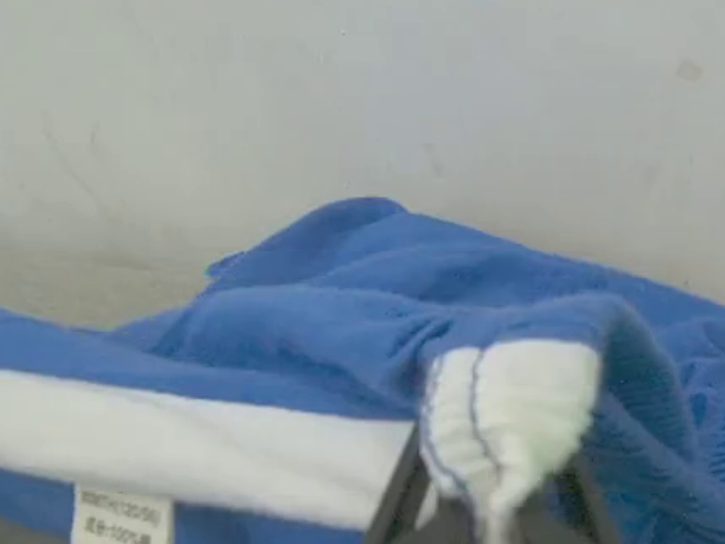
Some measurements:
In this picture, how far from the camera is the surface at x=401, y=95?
379 mm
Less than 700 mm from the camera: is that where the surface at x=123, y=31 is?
yep
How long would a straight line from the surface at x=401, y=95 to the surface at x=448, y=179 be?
46 mm
